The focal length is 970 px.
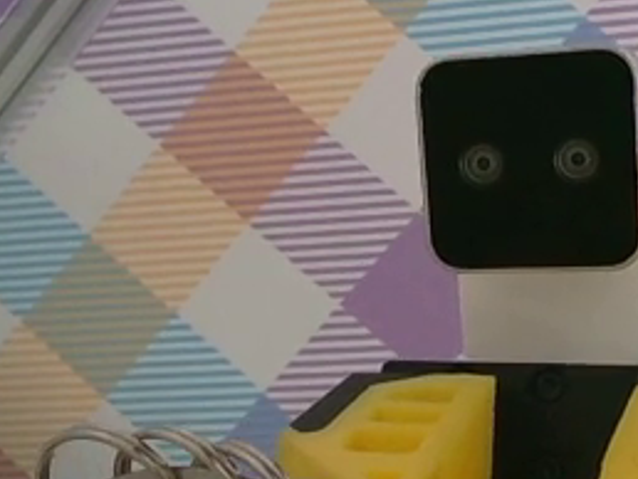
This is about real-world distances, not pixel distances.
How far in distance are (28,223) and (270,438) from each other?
9.59 inches

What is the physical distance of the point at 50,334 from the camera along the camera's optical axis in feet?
2.51

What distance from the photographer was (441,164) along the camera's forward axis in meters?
0.19

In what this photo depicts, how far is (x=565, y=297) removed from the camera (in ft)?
0.62

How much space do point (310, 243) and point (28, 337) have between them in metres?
0.23

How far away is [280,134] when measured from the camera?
701mm

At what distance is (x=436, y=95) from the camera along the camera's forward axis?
185 mm

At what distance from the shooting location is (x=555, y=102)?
0.18 meters

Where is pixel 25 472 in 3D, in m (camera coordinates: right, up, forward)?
(-0.222, -0.179, 0.783)

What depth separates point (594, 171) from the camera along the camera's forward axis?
178mm

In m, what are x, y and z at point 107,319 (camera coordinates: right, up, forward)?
(-0.156, -0.059, 0.752)

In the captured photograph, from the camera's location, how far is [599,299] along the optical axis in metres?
0.19

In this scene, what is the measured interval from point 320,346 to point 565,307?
528 millimetres

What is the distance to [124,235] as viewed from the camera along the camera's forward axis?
0.74 m

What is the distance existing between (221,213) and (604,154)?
556 mm

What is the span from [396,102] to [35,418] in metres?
0.37

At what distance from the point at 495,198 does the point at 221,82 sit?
543 mm

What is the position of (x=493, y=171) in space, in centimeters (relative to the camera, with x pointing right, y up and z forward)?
(3.4, 1.3, 18.4)
